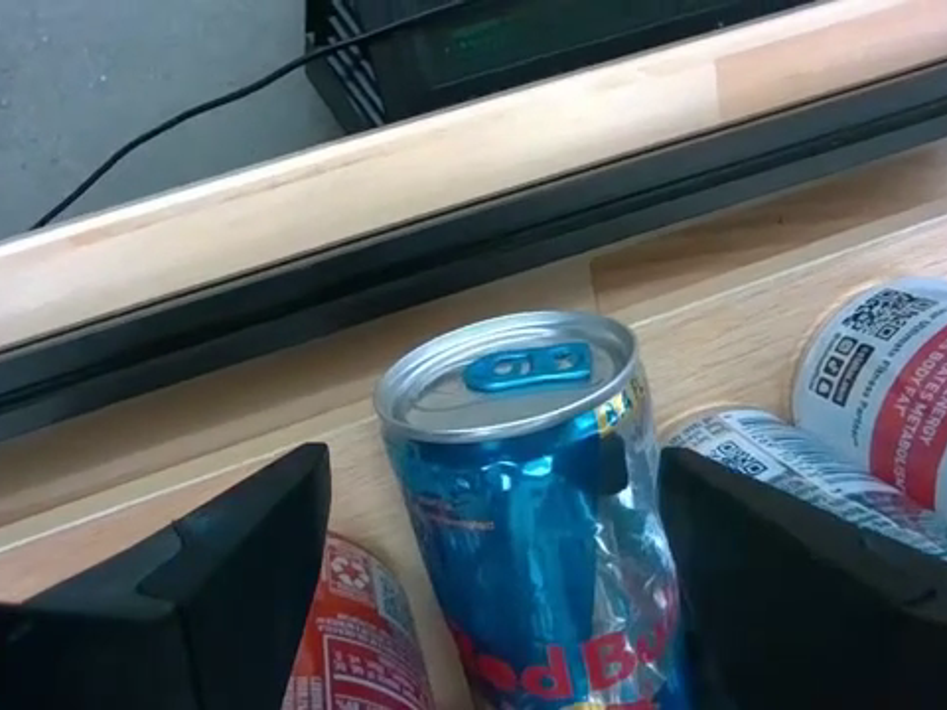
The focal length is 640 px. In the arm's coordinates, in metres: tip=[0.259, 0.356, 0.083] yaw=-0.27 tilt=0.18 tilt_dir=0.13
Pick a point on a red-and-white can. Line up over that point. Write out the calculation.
Red-and-white can: at (934, 403)
Where the gripper would land: (496, 472)
Offset right in the image ≈ 0.093 m
Offset up in the image ≈ 0.004 m
Image right, in the arm's axes = (cos(yaw), sin(yaw)) = (cos(-0.27), sin(-0.27)) = (0.964, -0.267)
Image up, in the arm's axes = (-sin(yaw), cos(yaw)) = (0.267, 0.964)
Move = offset right × image right + offset up × image up = 0.093 × (0.964, -0.267) + 0.004 × (0.267, 0.964) = (0.091, -0.021) m
Goal = tip + move = (0.259, 0.356) + (0.091, -0.021) = (0.350, 0.335) m
Distance to move = √(0.091² + (-0.021)²) = 0.093 m
Lined up before moving (within 0.02 m)? 0.093 ≥ 0.02, so no
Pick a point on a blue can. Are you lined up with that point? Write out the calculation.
Blue can: at (535, 517)
Where the gripper would land: (496, 472)
Offset right in the image ≈ 0.005 m
Offset up in the image ≈ -0.006 m
Image right, in the arm's axes = (cos(yaw), sin(yaw)) = (cos(-0.27), sin(-0.27)) = (0.964, -0.267)
Image up, in the arm's axes = (-sin(yaw), cos(yaw)) = (0.267, 0.964)
Move = offset right × image right + offset up × image up = 0.005 × (0.964, -0.267) + (-0.006) × (0.267, 0.964) = (0.003, -0.007) m
Goal = tip + move = (0.259, 0.356) + (0.003, -0.007) = (0.262, 0.349) m
Distance to move = √(0.003² + (-0.007)²) = 0.008 m
Lined up (within 0.02 m)? 0.008 < 0.02, so yes
